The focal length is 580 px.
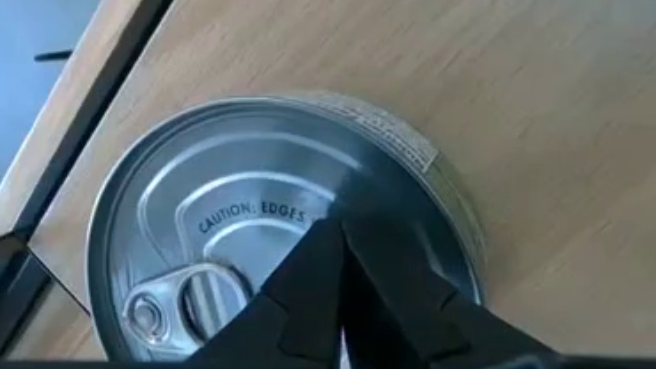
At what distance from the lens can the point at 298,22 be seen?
5.22 inches

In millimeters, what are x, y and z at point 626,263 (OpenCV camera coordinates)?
(61, 16, 123)

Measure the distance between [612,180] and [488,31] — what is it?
0.04m

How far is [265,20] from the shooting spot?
13.5 centimetres

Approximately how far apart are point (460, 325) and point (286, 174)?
0.178 ft

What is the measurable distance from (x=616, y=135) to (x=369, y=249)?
6.1 cm

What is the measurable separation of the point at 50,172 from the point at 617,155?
0.15 metres

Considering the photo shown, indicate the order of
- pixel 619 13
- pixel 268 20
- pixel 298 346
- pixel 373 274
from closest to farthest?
pixel 298 346
pixel 373 274
pixel 619 13
pixel 268 20

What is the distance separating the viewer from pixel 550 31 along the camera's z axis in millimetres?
117

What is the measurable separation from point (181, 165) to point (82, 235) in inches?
2.72

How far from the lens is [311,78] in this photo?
13.5cm

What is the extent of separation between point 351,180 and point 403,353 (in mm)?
47

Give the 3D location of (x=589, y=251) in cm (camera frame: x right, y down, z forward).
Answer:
(5.5, 1.4, 12.5)

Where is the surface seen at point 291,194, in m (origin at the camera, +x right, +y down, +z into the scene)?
(-0.007, 0.002, 0.114)

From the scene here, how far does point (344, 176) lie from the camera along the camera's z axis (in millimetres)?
111

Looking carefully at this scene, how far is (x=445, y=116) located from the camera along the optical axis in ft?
0.42

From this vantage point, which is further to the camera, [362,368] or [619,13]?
[619,13]

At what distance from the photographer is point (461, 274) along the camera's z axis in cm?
10.8

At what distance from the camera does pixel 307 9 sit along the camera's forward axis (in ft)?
0.43

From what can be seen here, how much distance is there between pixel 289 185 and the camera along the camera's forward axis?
114 millimetres

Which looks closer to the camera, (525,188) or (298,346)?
(298,346)

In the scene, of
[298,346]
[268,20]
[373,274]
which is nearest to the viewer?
[298,346]
